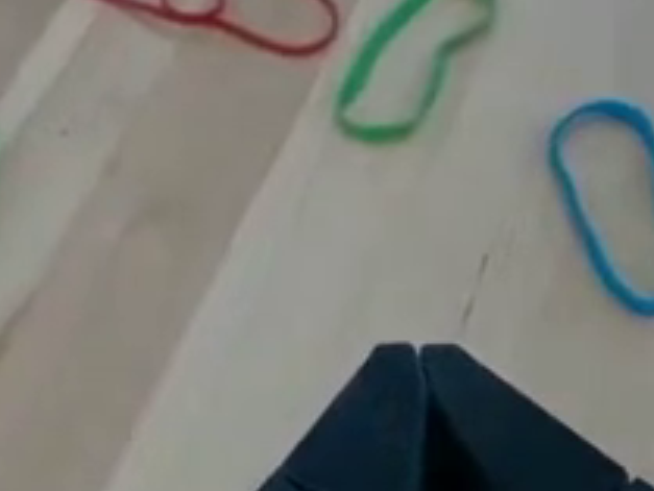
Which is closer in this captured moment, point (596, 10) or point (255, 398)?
point (255, 398)

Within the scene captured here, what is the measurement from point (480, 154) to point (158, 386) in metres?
0.12

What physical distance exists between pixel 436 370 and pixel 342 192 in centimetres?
22.1

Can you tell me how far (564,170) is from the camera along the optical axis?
32.3cm

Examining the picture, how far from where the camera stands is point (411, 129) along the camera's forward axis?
1.077 ft

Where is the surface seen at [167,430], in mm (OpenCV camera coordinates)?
(-45, 52, 287)

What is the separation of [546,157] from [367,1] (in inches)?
3.25

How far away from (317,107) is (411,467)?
10.31 inches

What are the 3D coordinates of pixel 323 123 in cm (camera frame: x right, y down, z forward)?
(-0.1, -4.0, 32.9)

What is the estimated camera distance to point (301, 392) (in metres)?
0.29

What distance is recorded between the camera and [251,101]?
0.33 meters

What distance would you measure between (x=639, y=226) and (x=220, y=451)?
0.14 metres

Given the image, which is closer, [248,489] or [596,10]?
[248,489]

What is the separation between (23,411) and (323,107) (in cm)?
13.3

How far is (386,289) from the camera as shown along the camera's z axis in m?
0.31

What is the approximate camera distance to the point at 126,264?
0.31 m

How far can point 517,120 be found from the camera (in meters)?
0.33

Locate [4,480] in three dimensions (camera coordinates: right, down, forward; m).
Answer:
(-0.090, 0.065, 0.280)

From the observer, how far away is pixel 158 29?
34.3cm

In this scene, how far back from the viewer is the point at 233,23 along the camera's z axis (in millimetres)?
343
